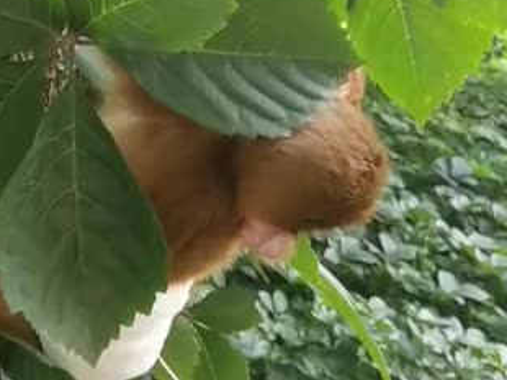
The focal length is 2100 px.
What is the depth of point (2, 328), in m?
0.886
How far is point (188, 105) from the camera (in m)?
0.765
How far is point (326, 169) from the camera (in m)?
0.859
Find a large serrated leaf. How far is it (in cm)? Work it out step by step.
Location: (76, 233)
Endpoints: (66, 89), (92, 361)
Apparent size = √((92 - 66)² + (361 - 89)²) = 273 px
Actual size ≈ 10.0 cm
Distance from the camera = focal length · actual size / apparent size = 2100 · 10.0 / 273 = 76.9 cm
